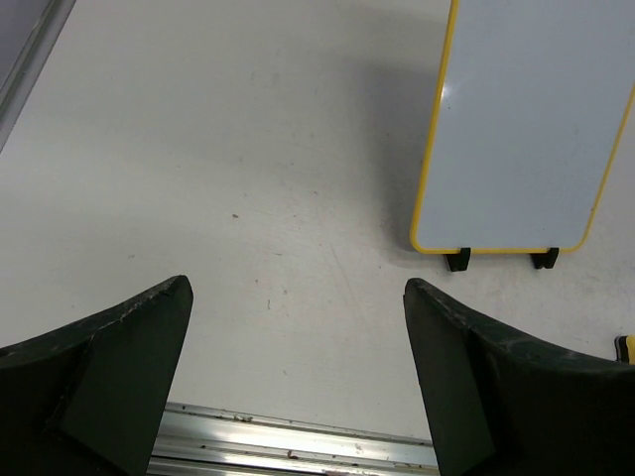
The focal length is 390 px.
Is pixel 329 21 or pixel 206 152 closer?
pixel 206 152

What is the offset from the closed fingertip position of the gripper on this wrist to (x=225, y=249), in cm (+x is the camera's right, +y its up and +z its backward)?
(-9.0, 0.8, -29.1)

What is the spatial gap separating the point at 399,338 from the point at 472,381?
0.396 m

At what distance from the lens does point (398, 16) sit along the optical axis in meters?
0.612

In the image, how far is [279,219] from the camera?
46.7cm

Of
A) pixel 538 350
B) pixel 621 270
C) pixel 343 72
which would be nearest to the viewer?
pixel 538 350

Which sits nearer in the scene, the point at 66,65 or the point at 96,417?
the point at 96,417

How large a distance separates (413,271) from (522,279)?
0.171m

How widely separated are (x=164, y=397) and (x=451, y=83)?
16.96 inches

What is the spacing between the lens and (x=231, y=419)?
395 millimetres

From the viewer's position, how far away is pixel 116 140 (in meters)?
0.441

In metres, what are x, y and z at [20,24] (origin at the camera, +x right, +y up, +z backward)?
(-0.335, 0.251, -0.446)

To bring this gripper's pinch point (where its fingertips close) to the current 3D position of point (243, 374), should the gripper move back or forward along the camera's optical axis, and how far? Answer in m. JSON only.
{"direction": "forward", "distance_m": 0.260}

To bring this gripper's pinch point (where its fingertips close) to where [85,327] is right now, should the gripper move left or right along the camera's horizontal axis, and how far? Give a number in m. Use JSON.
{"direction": "left", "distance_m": 0.049}

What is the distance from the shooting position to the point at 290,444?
1.324 feet

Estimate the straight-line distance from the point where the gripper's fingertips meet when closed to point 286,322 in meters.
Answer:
0.296

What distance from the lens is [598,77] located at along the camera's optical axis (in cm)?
45.1

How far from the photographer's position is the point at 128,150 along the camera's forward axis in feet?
1.448

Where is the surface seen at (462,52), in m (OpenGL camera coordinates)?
(0.167, 0.208, -0.423)

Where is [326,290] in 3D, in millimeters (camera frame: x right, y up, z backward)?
(20, -57, -459)

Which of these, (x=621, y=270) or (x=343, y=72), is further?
(x=621, y=270)

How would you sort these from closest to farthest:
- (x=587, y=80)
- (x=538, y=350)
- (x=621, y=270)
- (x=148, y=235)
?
1. (x=538, y=350)
2. (x=148, y=235)
3. (x=587, y=80)
4. (x=621, y=270)

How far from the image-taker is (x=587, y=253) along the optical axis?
0.586m

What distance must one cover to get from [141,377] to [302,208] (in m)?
0.380

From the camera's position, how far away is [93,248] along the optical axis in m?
0.404

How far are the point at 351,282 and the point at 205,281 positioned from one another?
6.69 inches

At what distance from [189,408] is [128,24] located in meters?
0.463
